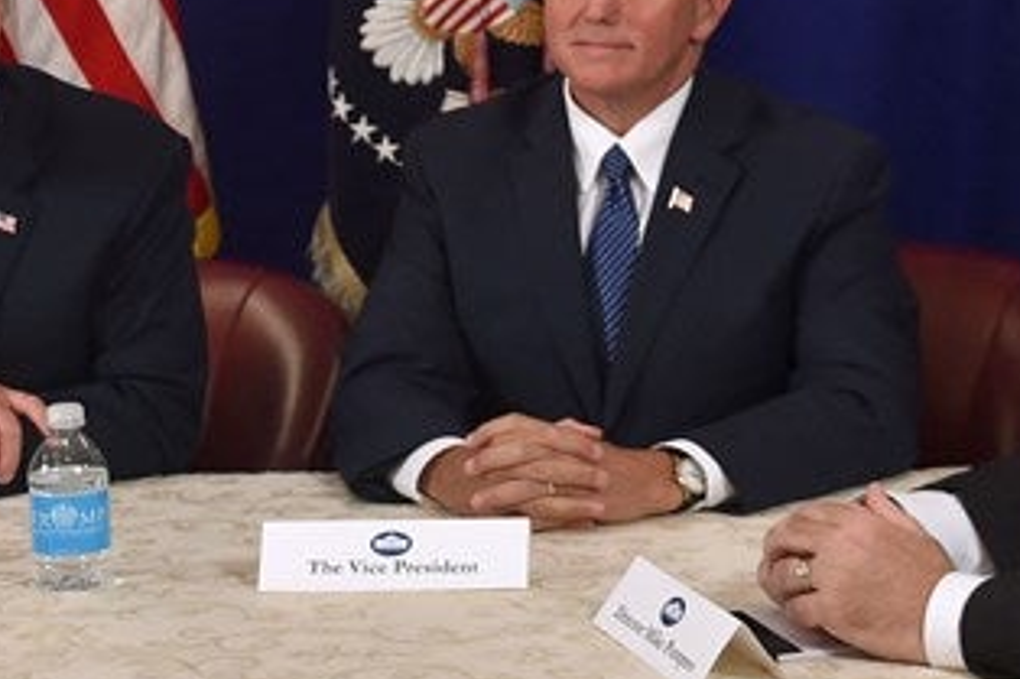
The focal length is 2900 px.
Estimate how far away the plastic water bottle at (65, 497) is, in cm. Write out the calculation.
Opposite edges: (65, 402), (73, 589)
Real span: about 19.1 cm
Span in the image = sqrt((73 - 65)^2 + (589 - 402)^2) = 187 px
Distance from the camera = focal length * real span / span in the image = 2900 * 19.1 / 187 = 296.2 cm
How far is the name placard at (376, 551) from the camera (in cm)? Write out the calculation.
Opposite edges: (257, 554), (530, 554)
Real span: about 27.4 cm
Span in the image = 530 - 257 = 273 px
Distance from the camera = focal length * real span / span in the image = 2900 * 27.4 / 273 = 291.1 cm
